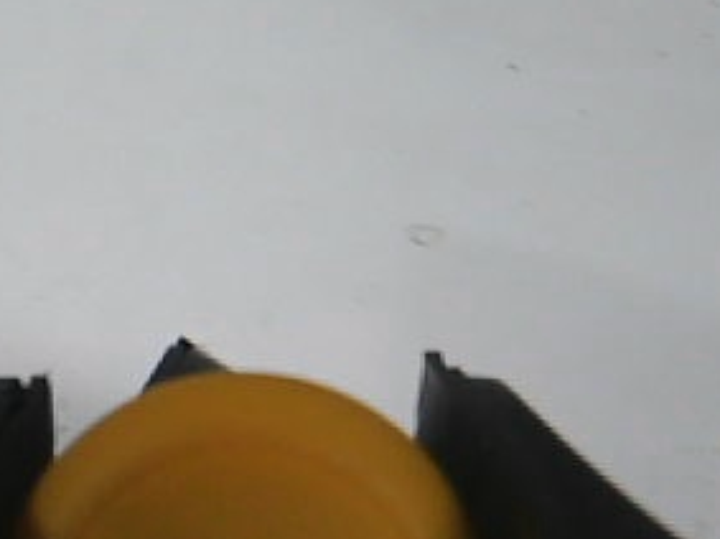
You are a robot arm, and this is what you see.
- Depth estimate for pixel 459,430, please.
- I'd estimate 4.6 inches.
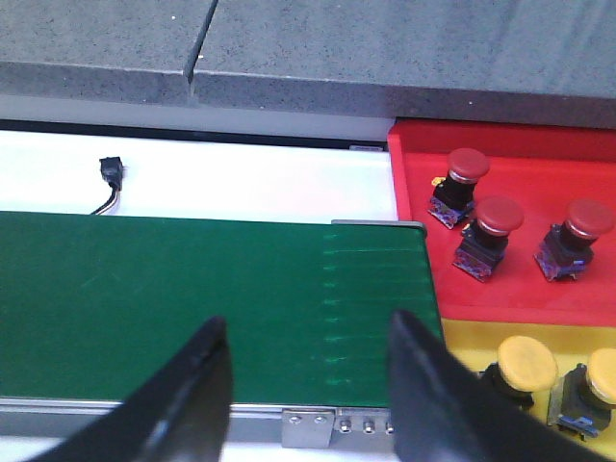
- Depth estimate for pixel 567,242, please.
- I'd estimate 16.2 inches.
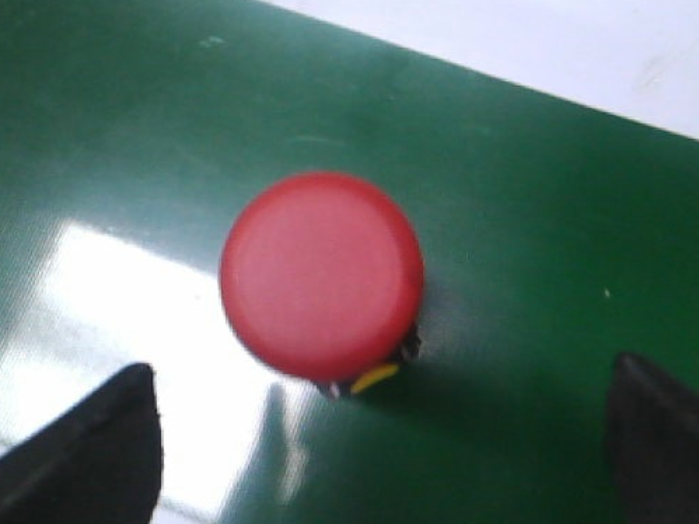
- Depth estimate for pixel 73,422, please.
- I'd estimate 3.7 inches.
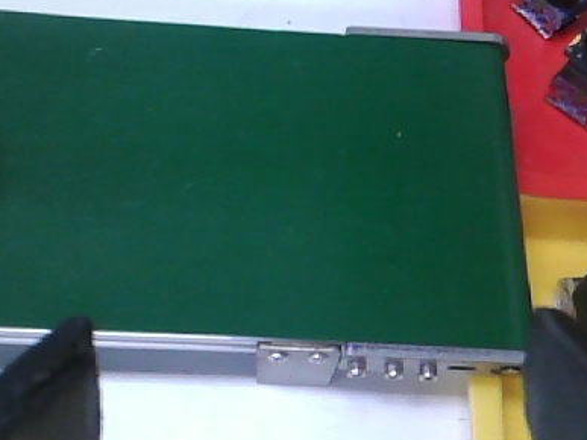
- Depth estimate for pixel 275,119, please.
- I'd estimate 13.0 inches.
